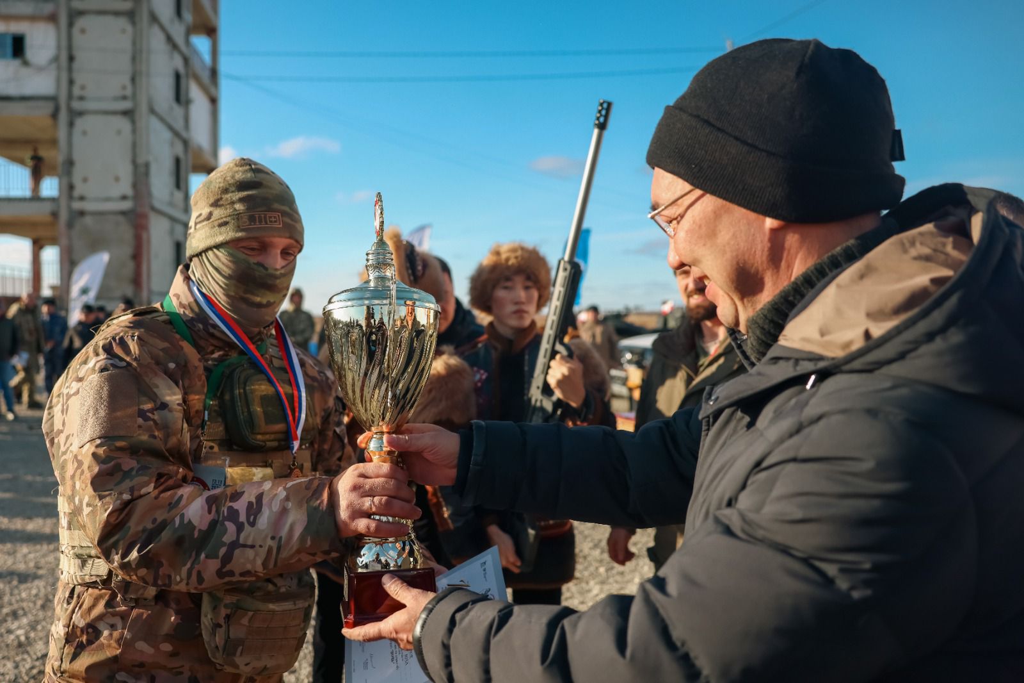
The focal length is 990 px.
Compared to 0.01 m, is the rifle barrel wider? Return JSON.
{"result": true}
I need to know which is nearer the camera, the trophy lid or the rifle barrel. Return JSON.
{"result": "trophy lid"}
From this photo, how wide is the person wearing cap at x=203, y=462? [metres] Return JSON.
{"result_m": 0.61}
How broad is the trophy lid? [metres] Return JSON.
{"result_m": 0.18}
How far apart, point to point, are the rifle barrel at x=588, y=177 and the person wearing cap at x=203, y=462? [metres] Return JSON.
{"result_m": 1.52}
